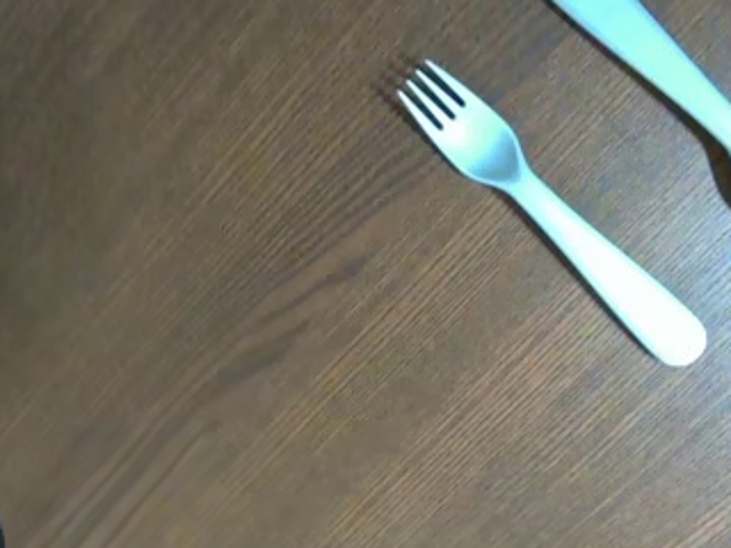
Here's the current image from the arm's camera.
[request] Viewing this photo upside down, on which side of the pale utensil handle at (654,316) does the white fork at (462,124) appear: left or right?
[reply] right
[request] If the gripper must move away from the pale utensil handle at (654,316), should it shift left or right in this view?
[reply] left
